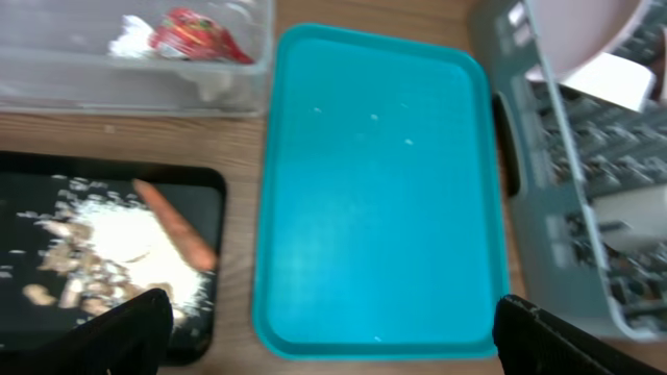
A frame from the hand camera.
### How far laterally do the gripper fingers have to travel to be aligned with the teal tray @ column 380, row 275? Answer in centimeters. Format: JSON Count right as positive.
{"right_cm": 5.4}

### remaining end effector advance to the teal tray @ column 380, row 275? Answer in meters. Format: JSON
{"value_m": 0.239}

